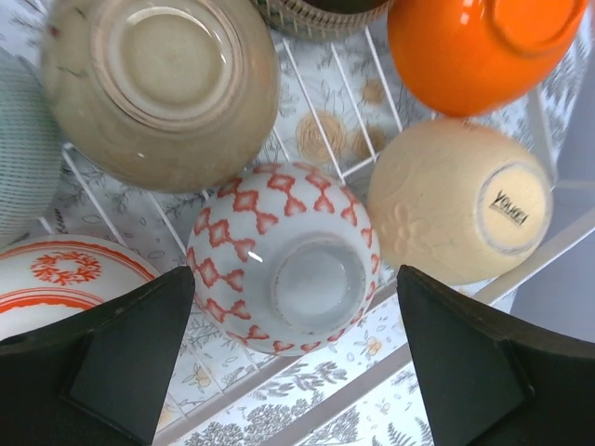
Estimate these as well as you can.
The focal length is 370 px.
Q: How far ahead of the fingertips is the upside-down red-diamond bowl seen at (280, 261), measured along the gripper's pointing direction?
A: about 1.3 centimeters
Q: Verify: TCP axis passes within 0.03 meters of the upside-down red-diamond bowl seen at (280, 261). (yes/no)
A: yes
